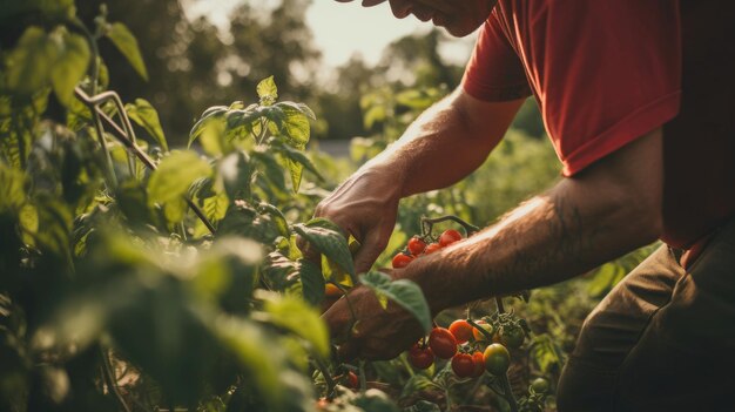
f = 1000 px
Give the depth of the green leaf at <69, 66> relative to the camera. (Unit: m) approximately 0.92 metres
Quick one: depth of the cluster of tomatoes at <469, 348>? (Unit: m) approximately 1.30 metres
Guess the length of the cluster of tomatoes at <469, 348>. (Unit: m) approximately 0.14 metres
